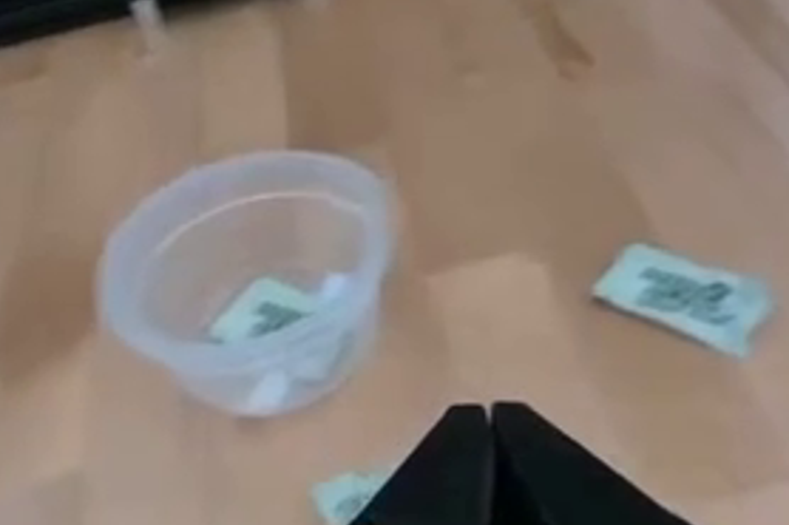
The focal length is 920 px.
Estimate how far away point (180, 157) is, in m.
0.463
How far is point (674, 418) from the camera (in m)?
0.305
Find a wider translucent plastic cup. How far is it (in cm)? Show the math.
Position in the image: (251, 253)
Edges: (216, 404), (266, 153)
Apparent size = sqrt((266 - 216)^2 + (404 - 153)^2) = 256 px
Actual size: about 9.8 cm
Depth = focal length * actual size / apparent size = 920 * 9.8 / 256 = 35.2 cm
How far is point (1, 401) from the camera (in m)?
0.361
